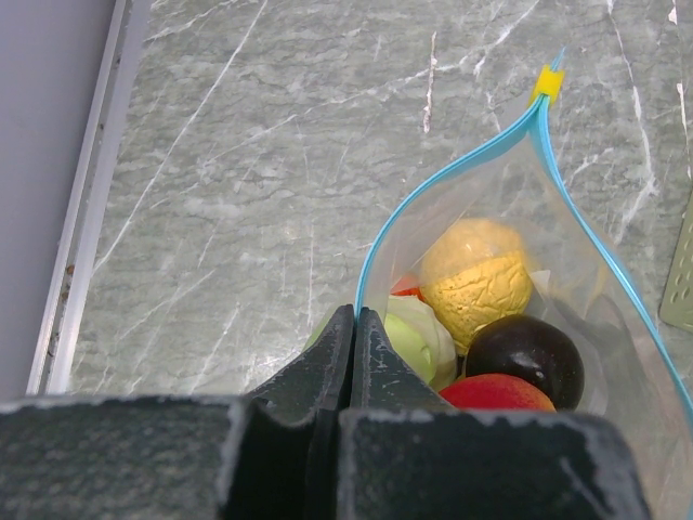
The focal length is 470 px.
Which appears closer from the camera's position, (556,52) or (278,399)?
(278,399)

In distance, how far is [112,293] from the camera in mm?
404

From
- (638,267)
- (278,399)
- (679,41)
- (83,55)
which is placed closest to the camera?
(278,399)

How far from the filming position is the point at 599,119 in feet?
1.293

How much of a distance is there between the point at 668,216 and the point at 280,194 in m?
0.327

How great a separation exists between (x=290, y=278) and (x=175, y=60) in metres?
0.244

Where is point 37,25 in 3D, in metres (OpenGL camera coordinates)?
(-0.270, 0.206, -0.428)

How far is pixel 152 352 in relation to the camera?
15.27 inches

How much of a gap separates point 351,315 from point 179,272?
0.304 metres

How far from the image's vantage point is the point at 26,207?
423mm

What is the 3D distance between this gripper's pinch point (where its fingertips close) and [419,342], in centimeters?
9.9

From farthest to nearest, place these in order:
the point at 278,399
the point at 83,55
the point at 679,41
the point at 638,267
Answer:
1. the point at 83,55
2. the point at 679,41
3. the point at 638,267
4. the point at 278,399

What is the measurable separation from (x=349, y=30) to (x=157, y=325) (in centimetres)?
31.6

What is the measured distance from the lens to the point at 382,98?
0.421 metres

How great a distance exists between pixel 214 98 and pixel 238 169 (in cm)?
7.7

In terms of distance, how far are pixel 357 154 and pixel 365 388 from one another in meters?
0.347

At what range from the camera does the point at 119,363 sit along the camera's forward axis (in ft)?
1.276

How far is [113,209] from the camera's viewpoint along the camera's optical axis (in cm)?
42.3

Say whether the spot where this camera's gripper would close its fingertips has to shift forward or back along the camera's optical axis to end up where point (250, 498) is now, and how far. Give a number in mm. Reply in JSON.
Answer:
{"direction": "back", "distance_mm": 111}

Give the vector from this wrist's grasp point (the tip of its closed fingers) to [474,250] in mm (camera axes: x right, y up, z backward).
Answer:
(74, 24, -132)

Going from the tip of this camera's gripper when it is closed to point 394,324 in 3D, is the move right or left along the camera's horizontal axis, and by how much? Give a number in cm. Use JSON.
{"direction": "right", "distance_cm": 2.0}

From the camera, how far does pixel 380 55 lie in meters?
0.432

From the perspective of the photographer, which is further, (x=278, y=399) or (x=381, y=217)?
(x=381, y=217)

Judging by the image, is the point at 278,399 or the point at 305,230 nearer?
the point at 278,399

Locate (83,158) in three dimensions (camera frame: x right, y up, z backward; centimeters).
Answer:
(-24.8, 9.6, -45.9)

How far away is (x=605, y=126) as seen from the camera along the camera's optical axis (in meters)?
0.392

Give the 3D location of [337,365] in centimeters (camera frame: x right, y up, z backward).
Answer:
(-0.2, -2.1, -9.6)
